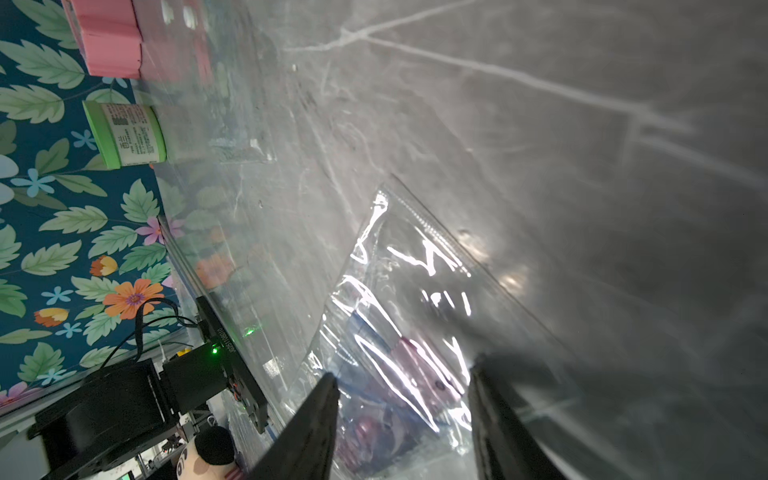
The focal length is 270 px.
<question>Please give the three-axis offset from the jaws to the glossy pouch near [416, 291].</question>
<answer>Right 0.7 cm, then up 2.2 cm, then forward 2.3 cm.</answer>
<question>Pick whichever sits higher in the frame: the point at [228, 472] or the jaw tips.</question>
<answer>The jaw tips.</answer>
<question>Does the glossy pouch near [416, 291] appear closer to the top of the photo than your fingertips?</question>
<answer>Yes.</answer>
